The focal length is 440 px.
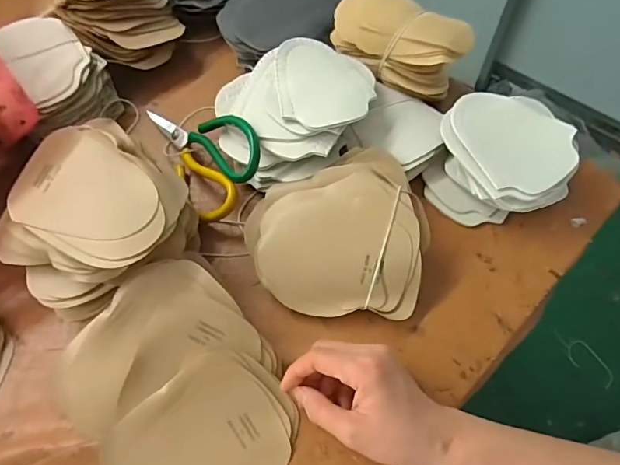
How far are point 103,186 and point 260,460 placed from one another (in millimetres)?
263

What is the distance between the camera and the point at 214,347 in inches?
14.11

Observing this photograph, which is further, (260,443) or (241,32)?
(241,32)

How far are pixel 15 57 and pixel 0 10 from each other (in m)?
0.264

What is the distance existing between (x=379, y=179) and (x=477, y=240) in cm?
12.7

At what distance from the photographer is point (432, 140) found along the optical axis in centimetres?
45.3

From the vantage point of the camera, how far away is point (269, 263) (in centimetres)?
40.0

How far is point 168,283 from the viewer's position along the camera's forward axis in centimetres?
36.6

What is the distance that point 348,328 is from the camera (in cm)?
40.4

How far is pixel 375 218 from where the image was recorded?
39.5 centimetres

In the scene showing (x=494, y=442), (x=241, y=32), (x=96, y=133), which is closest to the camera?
(x=494, y=442)

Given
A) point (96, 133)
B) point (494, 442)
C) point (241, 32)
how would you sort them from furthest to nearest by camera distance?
point (241, 32)
point (96, 133)
point (494, 442)

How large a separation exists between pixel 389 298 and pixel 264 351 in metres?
0.121

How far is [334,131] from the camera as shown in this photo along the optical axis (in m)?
0.437

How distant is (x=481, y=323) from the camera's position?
0.399m

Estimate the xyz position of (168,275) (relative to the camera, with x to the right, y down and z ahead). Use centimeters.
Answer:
(-11.9, 3.7, 36.9)

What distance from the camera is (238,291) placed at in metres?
0.426

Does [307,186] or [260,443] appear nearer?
[260,443]

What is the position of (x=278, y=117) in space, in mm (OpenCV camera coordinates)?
(-31, -113, 443)

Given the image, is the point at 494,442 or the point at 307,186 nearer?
the point at 494,442

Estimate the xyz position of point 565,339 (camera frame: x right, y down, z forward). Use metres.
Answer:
(0.622, 0.262, 1.041)

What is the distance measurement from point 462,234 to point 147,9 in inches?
16.98

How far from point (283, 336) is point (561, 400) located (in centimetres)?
87.5
